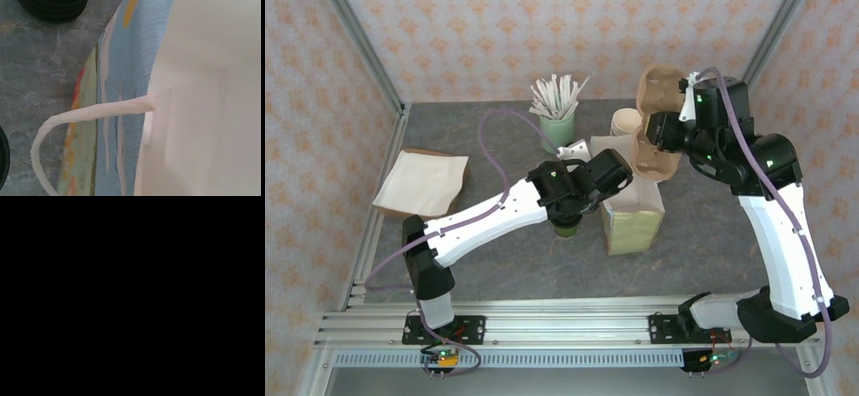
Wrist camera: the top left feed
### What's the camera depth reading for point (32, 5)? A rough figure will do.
308 mm

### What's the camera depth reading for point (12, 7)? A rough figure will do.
331 mm

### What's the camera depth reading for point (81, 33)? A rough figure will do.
368 mm

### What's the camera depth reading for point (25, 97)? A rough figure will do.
317 mm

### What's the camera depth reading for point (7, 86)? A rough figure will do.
310 mm

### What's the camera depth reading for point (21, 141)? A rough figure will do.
305 mm

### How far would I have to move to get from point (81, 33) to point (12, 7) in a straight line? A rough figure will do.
89 mm

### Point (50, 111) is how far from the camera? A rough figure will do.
328 mm

